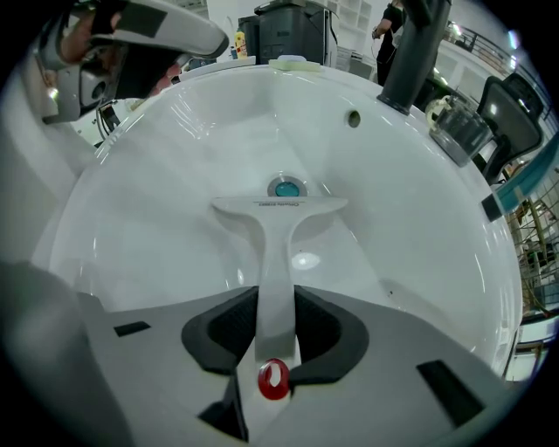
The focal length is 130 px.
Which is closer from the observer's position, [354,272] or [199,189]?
[354,272]

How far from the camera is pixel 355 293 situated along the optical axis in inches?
5.15

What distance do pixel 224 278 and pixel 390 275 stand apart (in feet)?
0.625

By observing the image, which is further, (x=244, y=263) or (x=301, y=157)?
(x=301, y=157)

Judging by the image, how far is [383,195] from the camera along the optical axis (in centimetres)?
11.4

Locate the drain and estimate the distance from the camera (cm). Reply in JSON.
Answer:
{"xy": [285, 188], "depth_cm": 19.4}

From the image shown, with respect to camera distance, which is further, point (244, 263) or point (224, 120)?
point (224, 120)

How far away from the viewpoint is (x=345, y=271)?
0.475ft

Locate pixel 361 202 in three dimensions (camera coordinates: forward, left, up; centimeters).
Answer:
(14.0, -9.8, 2.3)

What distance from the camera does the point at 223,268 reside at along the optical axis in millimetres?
148

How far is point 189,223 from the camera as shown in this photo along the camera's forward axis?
163mm

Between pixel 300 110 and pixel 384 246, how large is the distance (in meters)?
0.232

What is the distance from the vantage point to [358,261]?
146 mm

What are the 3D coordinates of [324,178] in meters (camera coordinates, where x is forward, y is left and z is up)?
(0.182, -0.068, 0.063)

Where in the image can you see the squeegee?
(278,209)

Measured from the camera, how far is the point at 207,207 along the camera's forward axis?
0.176m

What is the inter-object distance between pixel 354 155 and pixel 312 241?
115 millimetres

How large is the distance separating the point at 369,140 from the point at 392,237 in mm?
103

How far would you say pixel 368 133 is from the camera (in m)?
0.107
